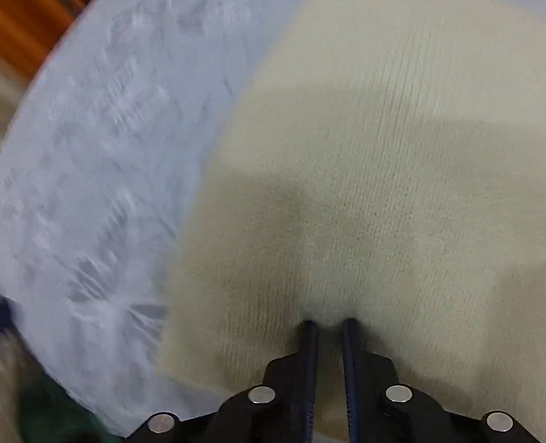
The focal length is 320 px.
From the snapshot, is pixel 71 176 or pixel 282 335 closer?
pixel 282 335

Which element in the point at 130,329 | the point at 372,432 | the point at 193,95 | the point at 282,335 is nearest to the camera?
the point at 372,432

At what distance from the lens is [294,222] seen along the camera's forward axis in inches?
5.68

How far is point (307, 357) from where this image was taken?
0.316 ft

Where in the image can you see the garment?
(436,151)

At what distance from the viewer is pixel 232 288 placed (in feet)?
0.475

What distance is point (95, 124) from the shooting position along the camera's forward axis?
30.1 cm

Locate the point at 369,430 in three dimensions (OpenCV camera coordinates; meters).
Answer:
(0.021, 0.049, 0.063)

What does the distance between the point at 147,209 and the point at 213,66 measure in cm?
13.4

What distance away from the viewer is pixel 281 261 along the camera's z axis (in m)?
0.141

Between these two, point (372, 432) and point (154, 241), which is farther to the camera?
point (154, 241)

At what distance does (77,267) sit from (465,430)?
291mm

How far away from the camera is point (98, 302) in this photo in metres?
0.227

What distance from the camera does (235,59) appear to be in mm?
255

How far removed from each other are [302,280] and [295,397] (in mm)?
64

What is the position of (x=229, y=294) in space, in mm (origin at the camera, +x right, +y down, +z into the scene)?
(-20, 33, 145)

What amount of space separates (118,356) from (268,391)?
0.181m

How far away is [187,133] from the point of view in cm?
24.2
